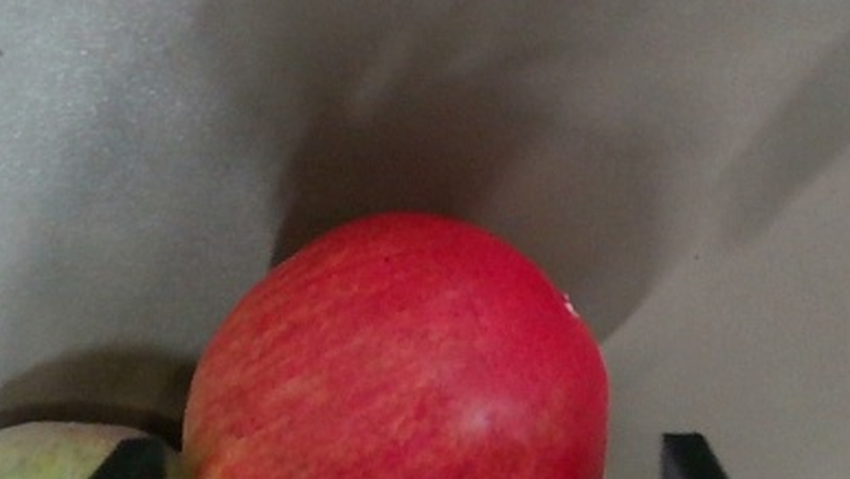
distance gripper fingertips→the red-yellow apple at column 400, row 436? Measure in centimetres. 3.3 cm
